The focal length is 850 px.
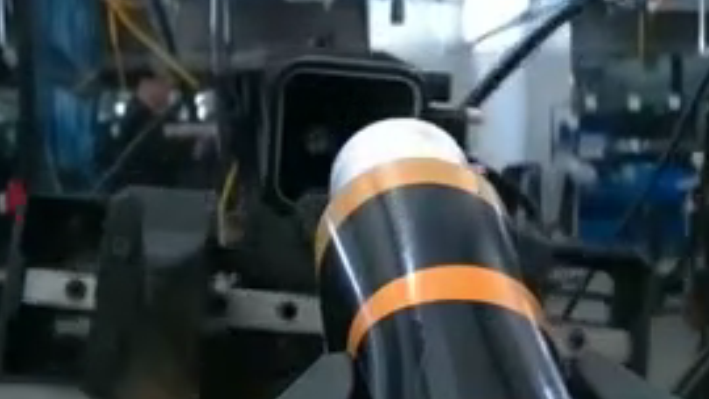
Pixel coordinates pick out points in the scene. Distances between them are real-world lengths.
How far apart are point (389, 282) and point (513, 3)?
5327 millimetres

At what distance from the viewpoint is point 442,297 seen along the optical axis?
0.341 feet

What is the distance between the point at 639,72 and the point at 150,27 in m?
2.868

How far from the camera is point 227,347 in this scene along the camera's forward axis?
9.45 inches

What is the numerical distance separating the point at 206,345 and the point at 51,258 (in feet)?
0.186

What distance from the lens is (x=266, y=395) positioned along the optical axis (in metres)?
0.242

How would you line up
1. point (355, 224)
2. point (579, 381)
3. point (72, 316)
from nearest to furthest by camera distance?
point (579, 381) < point (355, 224) < point (72, 316)

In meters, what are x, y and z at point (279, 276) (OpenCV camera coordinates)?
(-0.021, 0.022, 0.245)

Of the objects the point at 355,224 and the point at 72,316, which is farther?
the point at 72,316

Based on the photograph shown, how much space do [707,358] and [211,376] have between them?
0.451 m

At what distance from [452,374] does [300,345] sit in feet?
0.498

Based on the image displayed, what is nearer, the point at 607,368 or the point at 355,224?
the point at 607,368

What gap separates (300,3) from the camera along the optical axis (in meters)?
5.147

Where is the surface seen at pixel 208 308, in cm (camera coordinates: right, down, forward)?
(-4.1, 3.1, 23.8)

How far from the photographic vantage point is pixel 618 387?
0.304ft

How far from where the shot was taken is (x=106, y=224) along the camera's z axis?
0.233 m

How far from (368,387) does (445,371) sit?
0.011 metres

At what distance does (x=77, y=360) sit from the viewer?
0.828 feet

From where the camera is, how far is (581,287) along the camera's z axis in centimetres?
24.5

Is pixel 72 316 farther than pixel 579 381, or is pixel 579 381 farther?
pixel 72 316

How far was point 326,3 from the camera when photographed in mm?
5158

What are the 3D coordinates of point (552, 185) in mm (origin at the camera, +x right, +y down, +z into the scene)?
(1202, -83, 5129)

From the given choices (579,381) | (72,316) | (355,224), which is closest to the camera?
(579,381)
